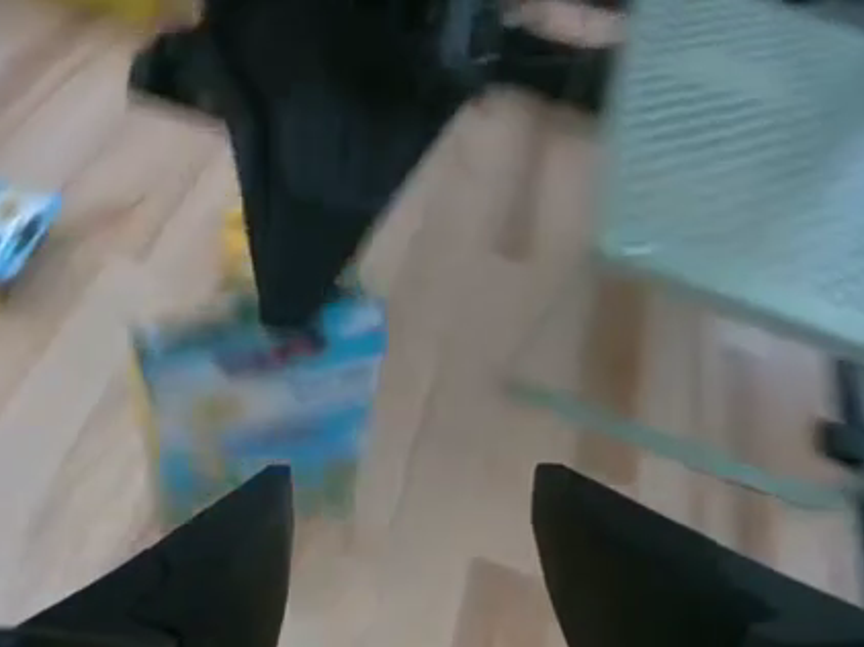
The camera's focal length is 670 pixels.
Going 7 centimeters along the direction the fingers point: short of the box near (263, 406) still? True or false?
true

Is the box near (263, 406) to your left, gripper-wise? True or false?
true

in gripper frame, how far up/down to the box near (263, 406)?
down by 2.5 centimeters

